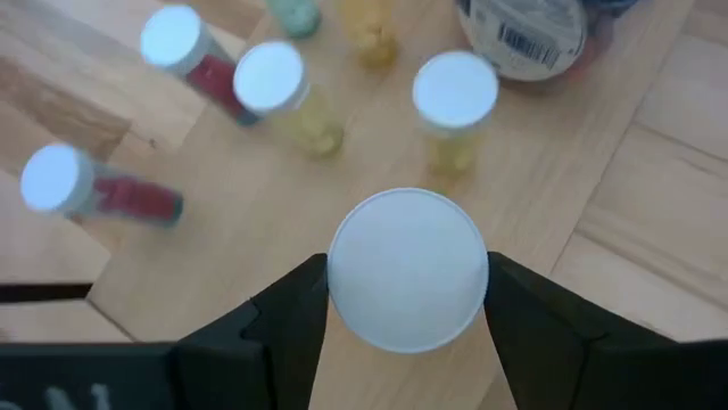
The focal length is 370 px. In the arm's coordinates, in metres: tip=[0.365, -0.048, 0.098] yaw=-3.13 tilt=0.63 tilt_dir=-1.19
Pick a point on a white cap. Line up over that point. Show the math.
White cap: pixel (340, 284)
Where the gripper would land: (404, 269)
Offset right in the image ~ -0.015 m
Offset up in the image ~ -0.005 m
Image right, in the arm's axes = (cos(yaw), sin(yaw)) = (cos(-3.13), sin(-3.13)) = (-1.000, -0.012)
Image up, in the arm's axes = (-sin(yaw), cos(yaw)) = (0.012, -1.000)
Move = offset right * image right + offset up * image up = -0.015 * (-1.000, -0.012) + (-0.005) * (0.012, -1.000) = (0.015, 0.005) m
Goal = tip + move = (0.365, -0.048) + (0.015, 0.005) = (0.380, -0.043) m
Distance to move = sqrt(0.015**2 + 0.005**2) = 0.016 m
Already lined up (within 0.02 m)? 0.016 < 0.02, so yes
